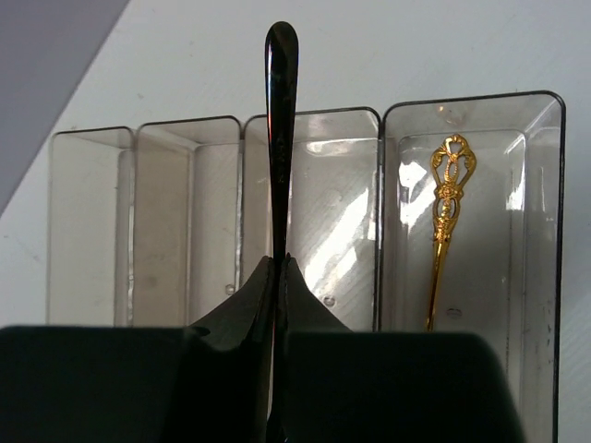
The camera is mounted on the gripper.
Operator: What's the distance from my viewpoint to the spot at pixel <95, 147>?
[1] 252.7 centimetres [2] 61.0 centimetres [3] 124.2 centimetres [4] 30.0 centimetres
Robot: 4
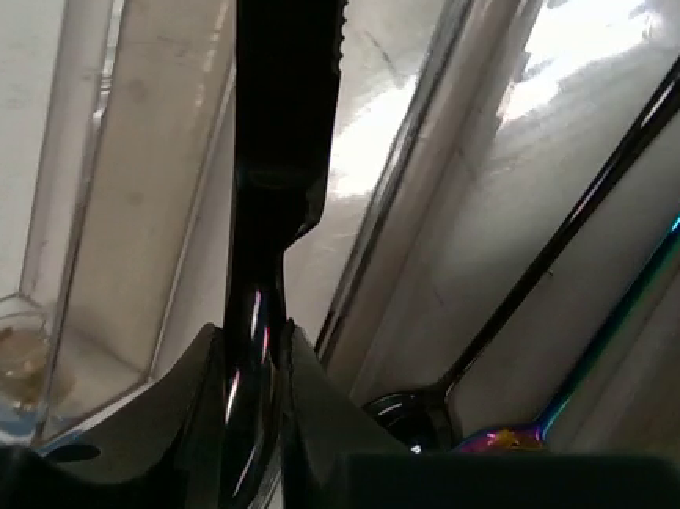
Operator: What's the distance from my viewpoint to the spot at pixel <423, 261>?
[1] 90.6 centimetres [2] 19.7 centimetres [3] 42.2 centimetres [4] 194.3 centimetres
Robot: 2
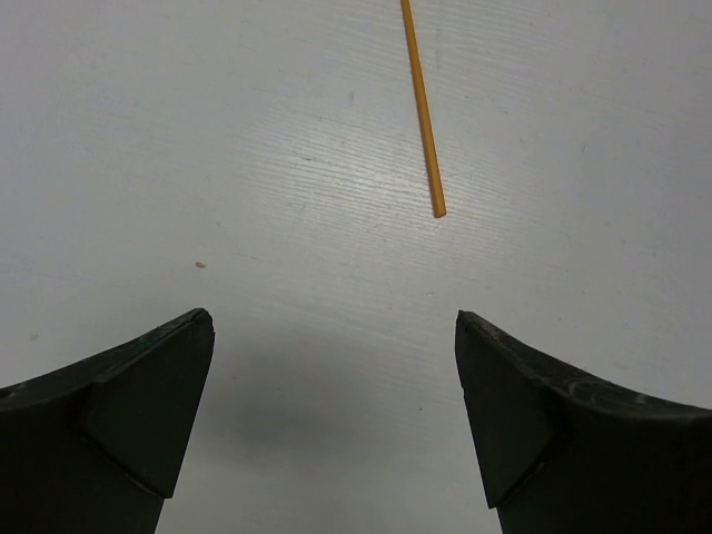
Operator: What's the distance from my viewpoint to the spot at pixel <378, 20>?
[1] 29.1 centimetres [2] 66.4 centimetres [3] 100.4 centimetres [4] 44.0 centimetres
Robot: 1
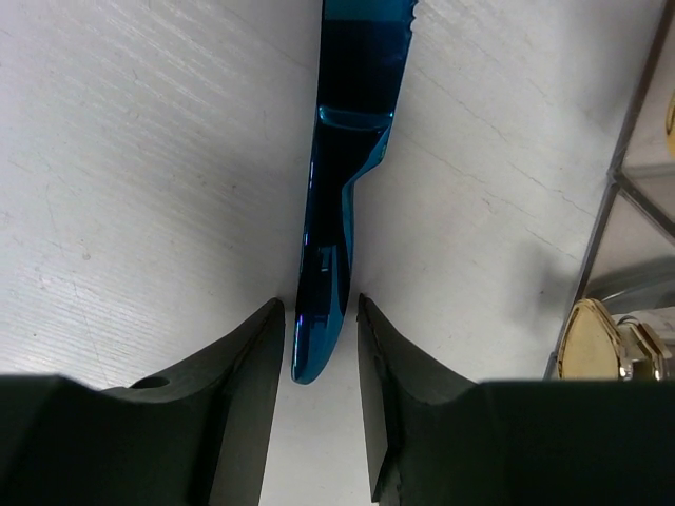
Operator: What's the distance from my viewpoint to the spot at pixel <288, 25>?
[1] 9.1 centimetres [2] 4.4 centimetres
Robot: 1
